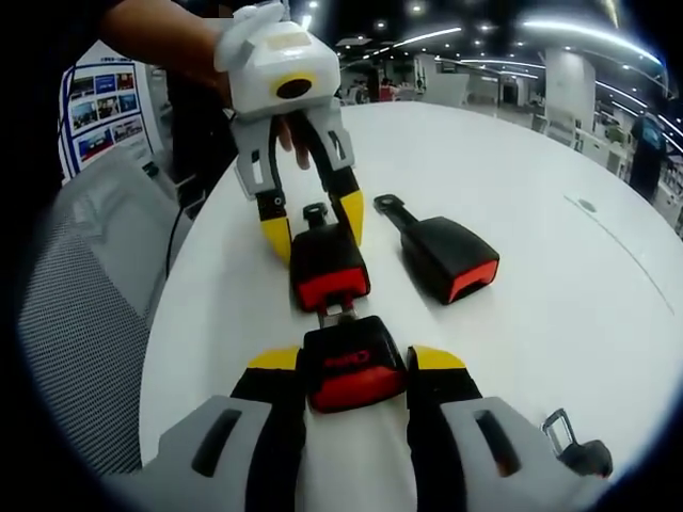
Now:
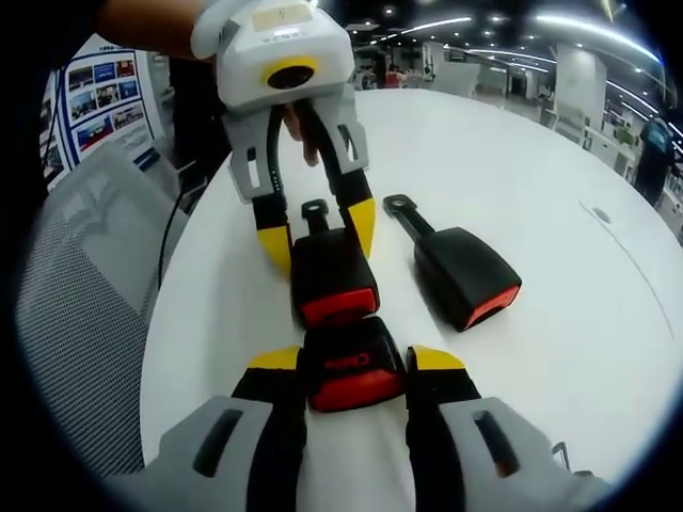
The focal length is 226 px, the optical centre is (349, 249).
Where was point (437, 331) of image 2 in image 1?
[424, 308]
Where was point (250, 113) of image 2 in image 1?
[255, 121]
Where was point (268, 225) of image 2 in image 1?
[270, 216]
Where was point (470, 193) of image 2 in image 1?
[454, 191]
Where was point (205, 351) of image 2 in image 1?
[209, 333]
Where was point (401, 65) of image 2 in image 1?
[394, 79]
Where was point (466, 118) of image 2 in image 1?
[455, 127]
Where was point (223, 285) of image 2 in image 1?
[227, 276]
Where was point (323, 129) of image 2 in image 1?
[316, 135]
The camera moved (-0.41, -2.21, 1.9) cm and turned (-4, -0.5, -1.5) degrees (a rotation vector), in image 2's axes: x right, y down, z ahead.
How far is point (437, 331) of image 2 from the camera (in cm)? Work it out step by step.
In image 1: (424, 308)
Lens distortion: too large to triangulate
Depth by eye ~ 13.0 cm
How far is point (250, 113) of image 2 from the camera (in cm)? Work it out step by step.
In image 1: (255, 121)
Lens distortion: too large to triangulate
Depth by eye ~ 11.9 cm
